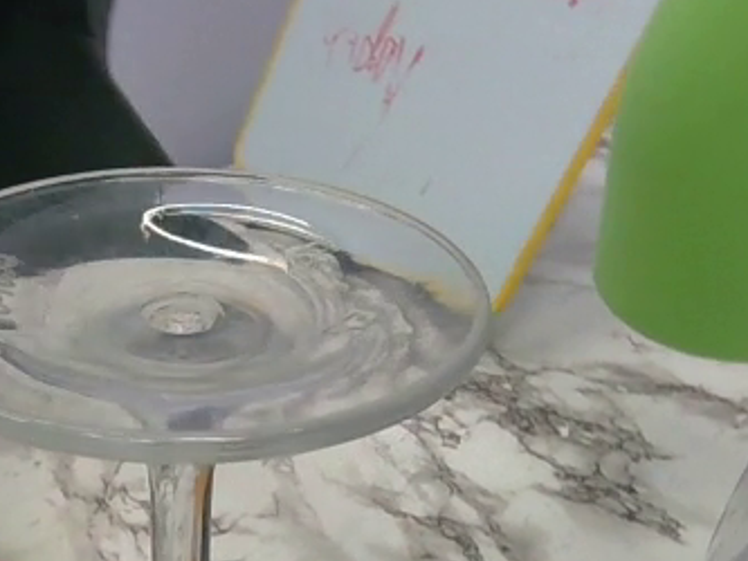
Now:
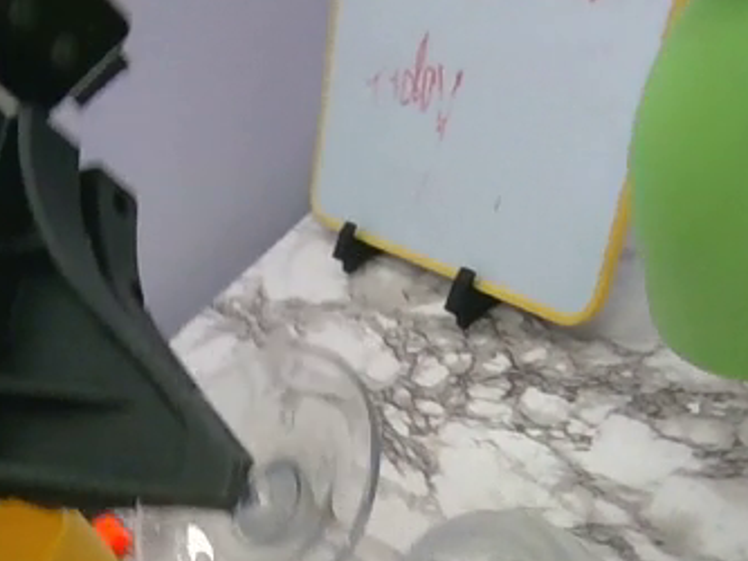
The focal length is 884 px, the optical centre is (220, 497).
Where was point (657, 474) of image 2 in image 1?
[516, 484]
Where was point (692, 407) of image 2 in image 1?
[562, 430]
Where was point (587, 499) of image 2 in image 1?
[443, 493]
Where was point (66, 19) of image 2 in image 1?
moved
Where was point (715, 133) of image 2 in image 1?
[745, 37]
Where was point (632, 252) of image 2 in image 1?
[535, 277]
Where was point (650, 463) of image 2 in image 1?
[511, 473]
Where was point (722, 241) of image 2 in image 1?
[710, 171]
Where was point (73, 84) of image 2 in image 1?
out of view
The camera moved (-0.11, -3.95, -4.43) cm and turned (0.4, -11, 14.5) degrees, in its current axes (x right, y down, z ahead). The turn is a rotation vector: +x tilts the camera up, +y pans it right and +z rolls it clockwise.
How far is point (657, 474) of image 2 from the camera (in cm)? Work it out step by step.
In image 1: (516, 484)
Lens distortion: small
Without the rotation = (516, 484) rotated by (-0.4, 11, -14.5) degrees = (705, 386)
Disparity in y = 386 − 474 = -88 px
Pixels from centre = 386 − 497 = -111 px
Depth = (focal length × move down − pixels from centre × move ahead) / disparity = (884 × (-3.95) − (-111) × (-4.43)) / (-88) = (-3491.8 − 491.73) / (-88) = -3983.53 / (-88) = 45.3 cm
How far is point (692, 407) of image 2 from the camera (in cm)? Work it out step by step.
In image 1: (562, 430)
Lens distortion: small
Without the rotation = (562, 430) rotated by (-0.4, 11, -14.5) degrees = (742, 315)
Disparity in y = 315 − 407 = -92 px
Pixels from centre = 315 − 497 = -182 px
Depth = (focal length × move down − pixels from centre × move ahead) / disparity = (884 × (-3.95) − (-182) × (-4.43)) / (-92) = (-3491.8 − 806.26) / (-92) = -4298.06 / (-92) = 46.7 cm
